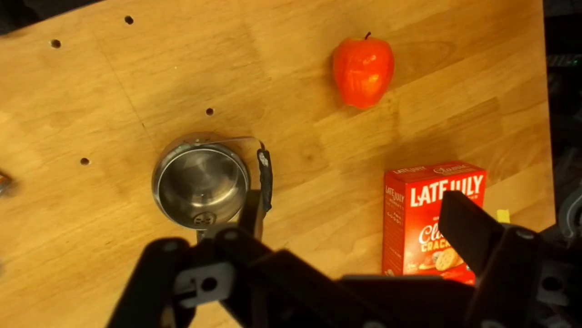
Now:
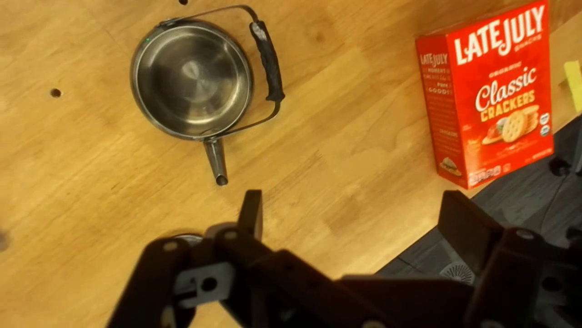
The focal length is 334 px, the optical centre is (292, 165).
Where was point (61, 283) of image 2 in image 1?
[35, 315]
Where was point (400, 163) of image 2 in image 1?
[353, 264]
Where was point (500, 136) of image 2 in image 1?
[434, 265]
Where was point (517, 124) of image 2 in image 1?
[448, 258]
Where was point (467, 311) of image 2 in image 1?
on the gripper
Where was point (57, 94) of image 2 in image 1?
[85, 162]
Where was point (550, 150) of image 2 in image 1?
[472, 281]
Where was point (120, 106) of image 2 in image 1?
[134, 181]
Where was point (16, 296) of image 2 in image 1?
out of view
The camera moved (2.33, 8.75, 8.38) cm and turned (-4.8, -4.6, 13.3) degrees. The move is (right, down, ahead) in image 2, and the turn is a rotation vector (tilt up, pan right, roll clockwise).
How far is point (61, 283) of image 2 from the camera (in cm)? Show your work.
Same point in image 1: (35, 315)
Lens distortion: small
Without the rotation = (35, 315) rotated by (4.8, 4.6, -13.3) degrees = (117, 323)
Parallax in x = 117 - 61 = 56 px
Pixels from centre = 117 - 292 = -175 px
Depth = (focal length · move right - pixels from centre · move ahead) / parallax = (334 · 2.33 - (-175) · 8.38) / 56 = (778.22 - (-1466.5)) / 56 = 2244.72 / 56 = 40.1 cm
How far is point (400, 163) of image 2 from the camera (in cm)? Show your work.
Same point in image 1: (353, 264)
Lens distortion: small
Without the rotation = (353, 264) rotated by (4.8, 4.6, -13.3) degrees = (398, 217)
Parallax in y = 217 - 163 = 54 px
Pixels from centre = 217 - 165 = 52 px
Depth = (focal length · move down - pixels from centre · move ahead) / parallax = (334 · 8.75 - 52 · 8.38) / 54 = (2922.5 - 435.76) / 54 = 2486.74 / 54 = 46.1 cm
